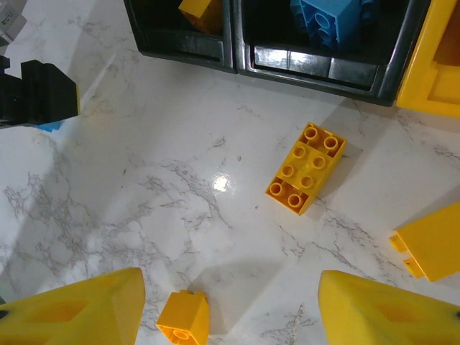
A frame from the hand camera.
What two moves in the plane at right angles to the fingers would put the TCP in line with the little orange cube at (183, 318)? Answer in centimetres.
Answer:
left 3.7 centimeters, then down 11.9 centimeters
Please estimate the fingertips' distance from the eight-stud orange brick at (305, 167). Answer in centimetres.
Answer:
approximately 13.2 centimeters
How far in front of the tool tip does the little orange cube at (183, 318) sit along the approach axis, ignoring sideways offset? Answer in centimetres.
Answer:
approximately 8.0 centimeters
